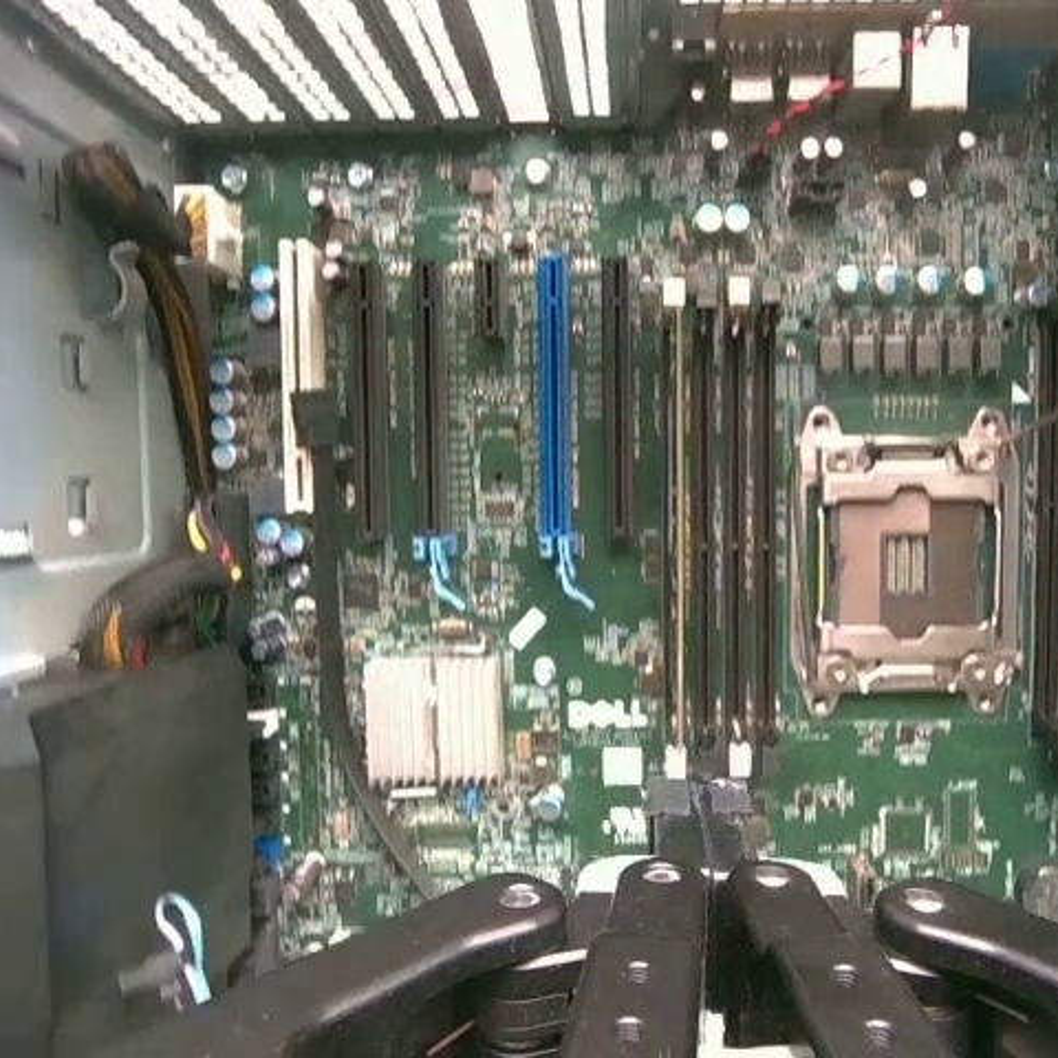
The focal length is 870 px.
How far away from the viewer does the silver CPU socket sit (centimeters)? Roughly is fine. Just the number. 29
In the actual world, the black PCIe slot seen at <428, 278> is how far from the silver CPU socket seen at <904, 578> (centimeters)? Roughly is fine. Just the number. 18
